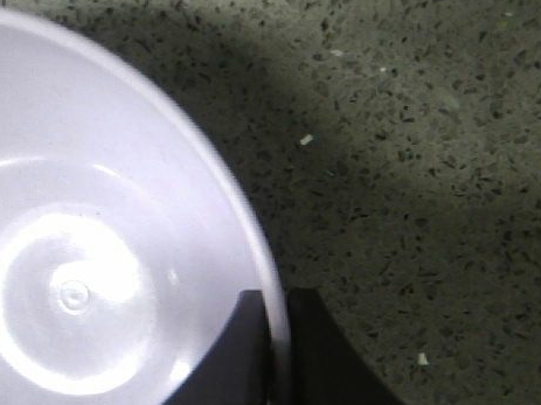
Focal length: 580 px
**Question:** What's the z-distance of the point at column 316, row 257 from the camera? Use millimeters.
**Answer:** 165 millimeters

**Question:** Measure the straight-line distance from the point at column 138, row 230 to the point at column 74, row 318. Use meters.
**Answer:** 0.032 meters

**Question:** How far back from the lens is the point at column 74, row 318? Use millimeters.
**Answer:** 161 millimeters

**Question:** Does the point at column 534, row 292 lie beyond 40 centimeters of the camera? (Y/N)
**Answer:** N

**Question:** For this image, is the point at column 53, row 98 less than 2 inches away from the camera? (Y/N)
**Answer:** N

